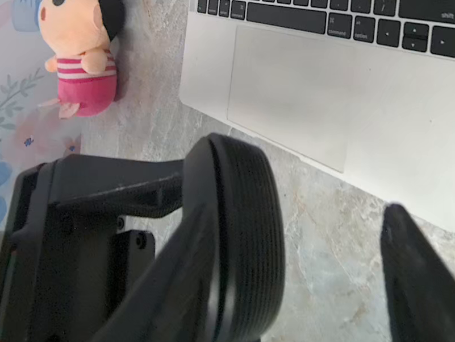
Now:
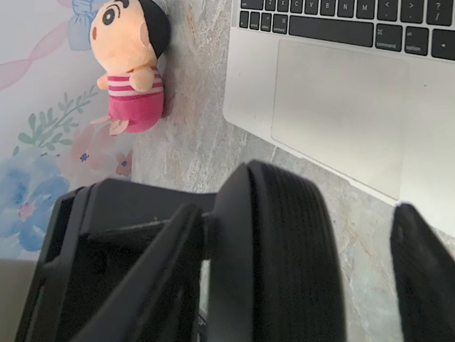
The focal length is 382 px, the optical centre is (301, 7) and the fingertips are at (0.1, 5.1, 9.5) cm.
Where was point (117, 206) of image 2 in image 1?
[83, 176]
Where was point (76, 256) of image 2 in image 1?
[46, 222]
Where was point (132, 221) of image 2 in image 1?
[98, 189]
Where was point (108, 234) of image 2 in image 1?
[76, 201]
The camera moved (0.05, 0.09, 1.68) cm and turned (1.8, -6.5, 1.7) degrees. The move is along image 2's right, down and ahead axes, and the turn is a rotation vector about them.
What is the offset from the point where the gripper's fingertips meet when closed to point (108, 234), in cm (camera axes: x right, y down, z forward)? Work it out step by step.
Same point in image 1: (76, 201)
Lens distortion: small, but non-square pixels can throw off triangulation
Depth ≈ 14.9 cm
Right of the camera ≈ -7.5 cm
Down from the camera ≈ 8.2 cm
Offset = (right, down, depth) − fingertips = (-7.5, 8.2, 14.9) − (0.1, 5.1, 9.5) = (-7.6, 3.1, 5.4) cm
Is that point where the fingertips would close? no
